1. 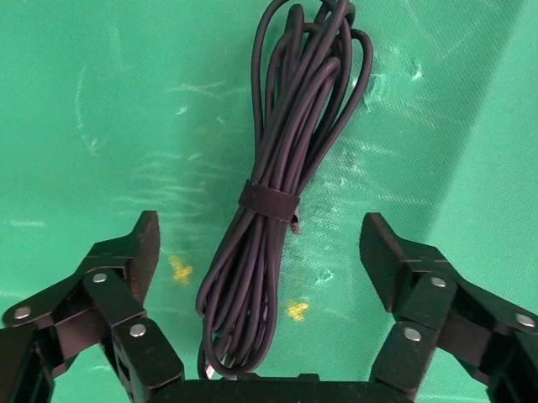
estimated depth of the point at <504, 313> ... 0.104 meters
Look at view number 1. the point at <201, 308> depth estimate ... 0.168 meters
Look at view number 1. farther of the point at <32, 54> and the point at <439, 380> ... the point at <439, 380>
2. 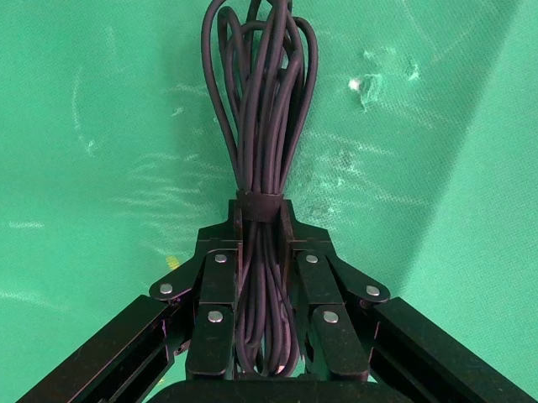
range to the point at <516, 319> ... 0.183 meters
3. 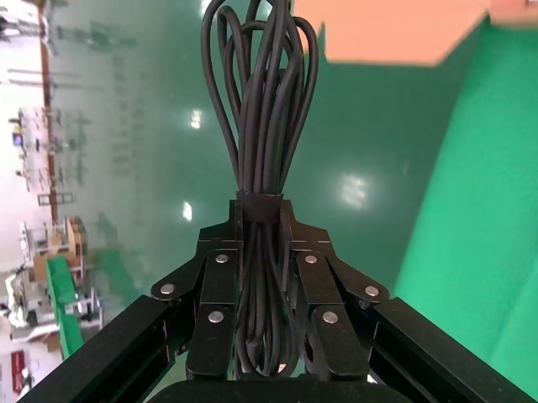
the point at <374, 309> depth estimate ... 0.103 meters
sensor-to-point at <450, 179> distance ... 0.387 meters
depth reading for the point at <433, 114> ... 0.393 meters
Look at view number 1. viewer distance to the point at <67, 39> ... 0.159 meters
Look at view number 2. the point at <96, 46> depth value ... 0.160 meters
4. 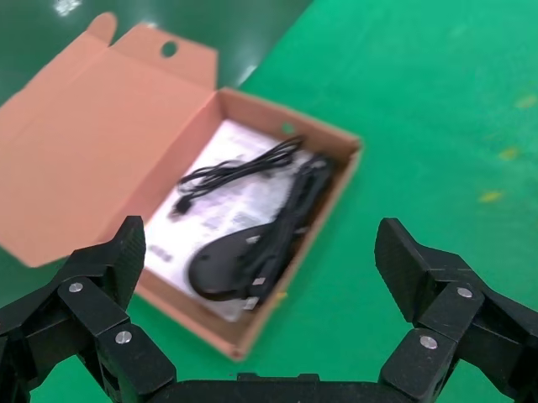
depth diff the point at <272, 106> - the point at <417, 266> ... 0.275 meters
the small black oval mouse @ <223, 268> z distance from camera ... 0.348 meters
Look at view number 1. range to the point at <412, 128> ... 0.167 meters
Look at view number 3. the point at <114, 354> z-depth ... 0.082 meters
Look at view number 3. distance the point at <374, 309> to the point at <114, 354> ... 0.069 meters
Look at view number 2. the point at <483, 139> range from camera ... 0.168 meters
